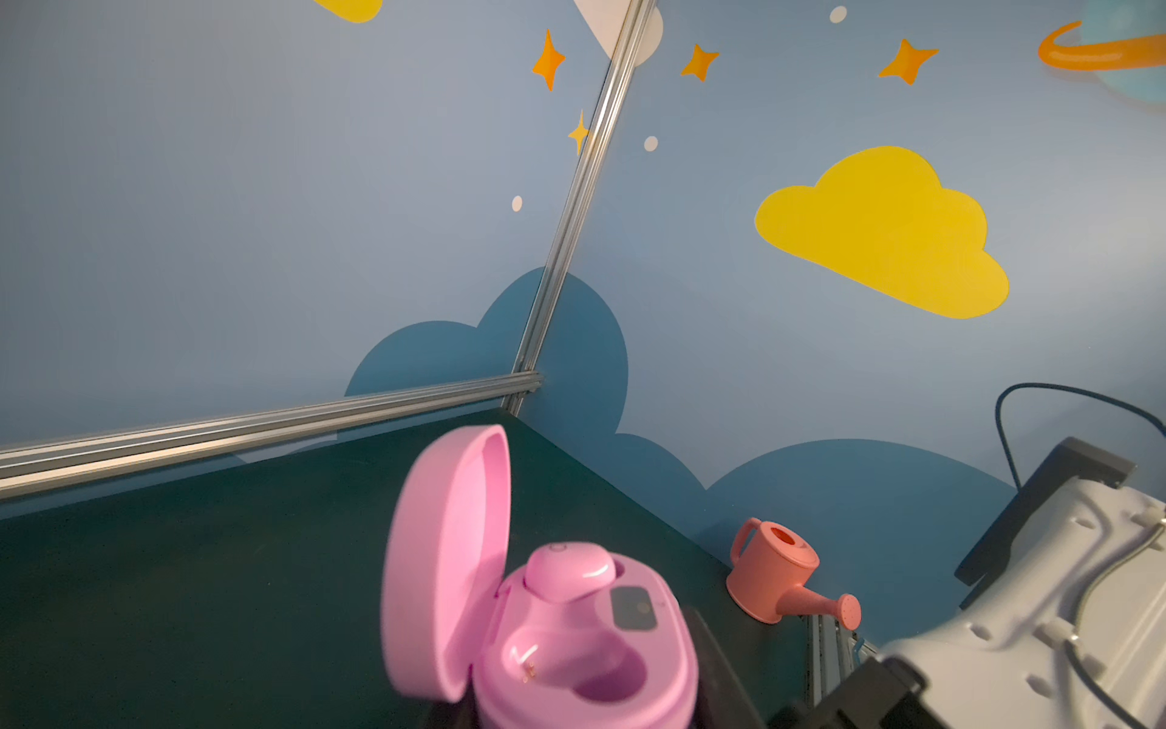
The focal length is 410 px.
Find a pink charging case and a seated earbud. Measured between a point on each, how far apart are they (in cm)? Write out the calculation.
Pink charging case: at (568, 644), depth ~ 7.8 cm
Seated earbud: at (585, 575), depth ~ 8.9 cm
Difference across the image ~ 0.8 cm
Depth difference = 8.9 - 7.8 = 1.1 cm
Total distance = sqrt(difference across the image**2 + depth difference**2) = sqrt(0.8**2 + 1.1**2) = 1.4 cm
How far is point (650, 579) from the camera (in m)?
0.09
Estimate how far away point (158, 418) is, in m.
0.42
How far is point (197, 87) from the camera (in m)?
0.34
